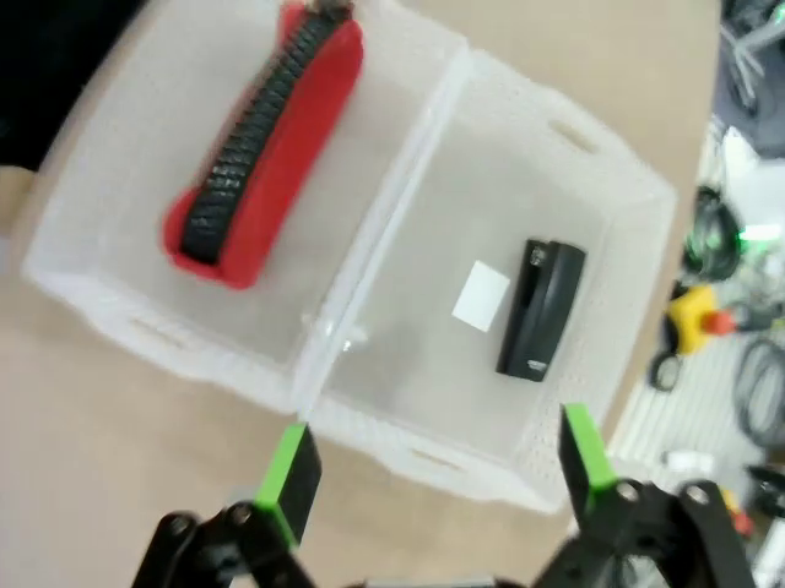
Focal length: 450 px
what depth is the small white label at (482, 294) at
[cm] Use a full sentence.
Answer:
In camera coordinates, the small white label at (482, 294) has a depth of 36.9 cm.
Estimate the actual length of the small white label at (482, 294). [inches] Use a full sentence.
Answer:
The real-world length of the small white label at (482, 294) comes to approximately 2.1 in.
